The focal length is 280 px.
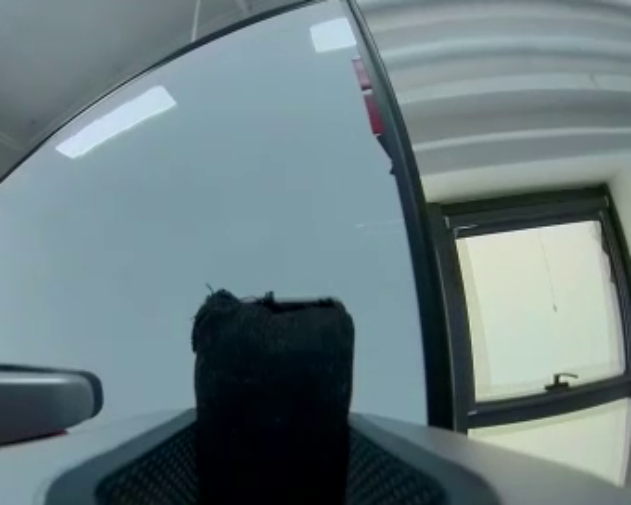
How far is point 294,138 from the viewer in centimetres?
29.8

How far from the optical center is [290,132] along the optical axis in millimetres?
301

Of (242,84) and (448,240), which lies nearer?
(242,84)

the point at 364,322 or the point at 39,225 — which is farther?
the point at 39,225

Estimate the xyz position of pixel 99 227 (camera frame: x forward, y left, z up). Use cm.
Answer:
(33.7, 30.8, 4.2)

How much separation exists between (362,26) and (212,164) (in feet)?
0.889

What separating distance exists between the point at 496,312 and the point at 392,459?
56.26 inches

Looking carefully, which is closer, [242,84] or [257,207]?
[257,207]

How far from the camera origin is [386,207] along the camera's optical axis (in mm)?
252

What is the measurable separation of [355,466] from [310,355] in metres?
0.042

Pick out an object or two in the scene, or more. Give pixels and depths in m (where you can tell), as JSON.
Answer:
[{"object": "eraser", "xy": [275, 427], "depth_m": 0.081}, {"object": "window", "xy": [540, 325]}, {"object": "whiteboard", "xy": [197, 214], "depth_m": 0.299}]

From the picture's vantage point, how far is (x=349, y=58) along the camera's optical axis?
1.033ft

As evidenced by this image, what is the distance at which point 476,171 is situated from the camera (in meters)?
1.071

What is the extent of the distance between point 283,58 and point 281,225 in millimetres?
247

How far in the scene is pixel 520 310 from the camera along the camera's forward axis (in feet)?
3.806

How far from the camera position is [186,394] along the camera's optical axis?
9.52 inches

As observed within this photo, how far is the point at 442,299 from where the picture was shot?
21.4 cm

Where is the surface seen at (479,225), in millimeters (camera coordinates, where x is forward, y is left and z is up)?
(1261, -781, 136)
